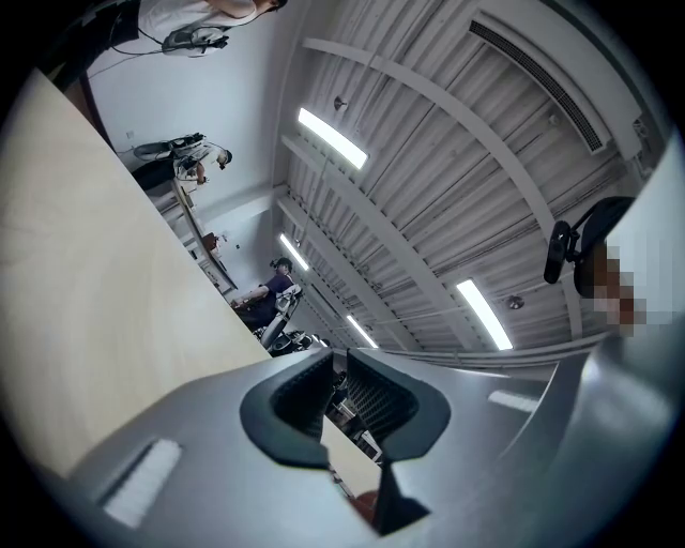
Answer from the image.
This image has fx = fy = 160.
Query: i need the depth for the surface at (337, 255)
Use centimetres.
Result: 376.9 centimetres
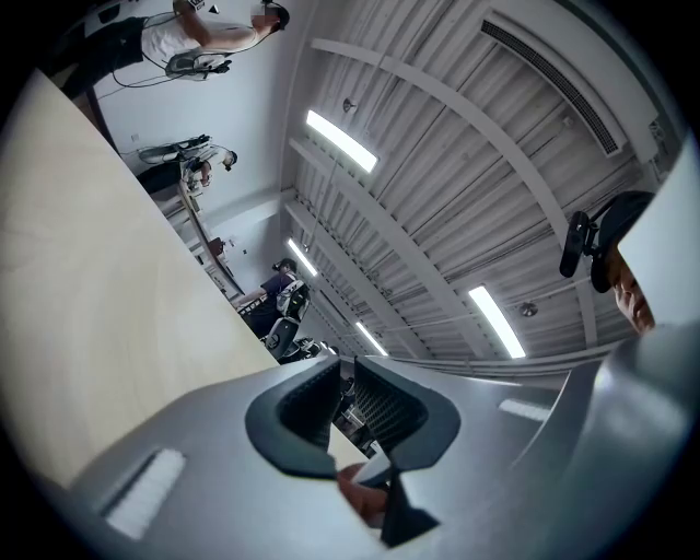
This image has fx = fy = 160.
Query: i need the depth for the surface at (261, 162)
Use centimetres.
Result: 259.4 centimetres
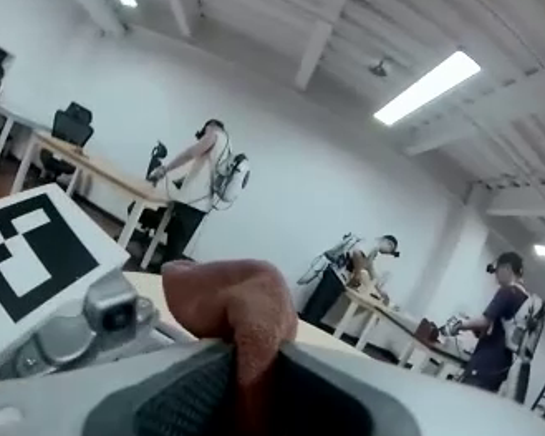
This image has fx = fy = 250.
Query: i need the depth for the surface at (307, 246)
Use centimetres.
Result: 326.0 centimetres
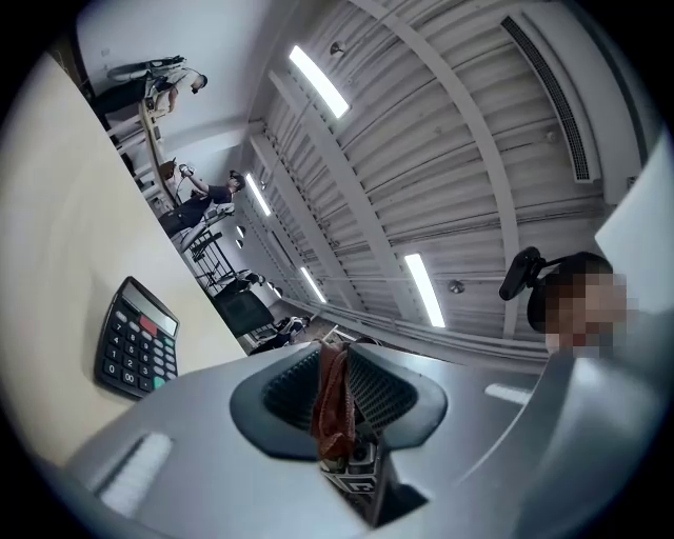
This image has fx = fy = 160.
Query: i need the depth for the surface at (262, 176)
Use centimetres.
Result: 395.9 centimetres
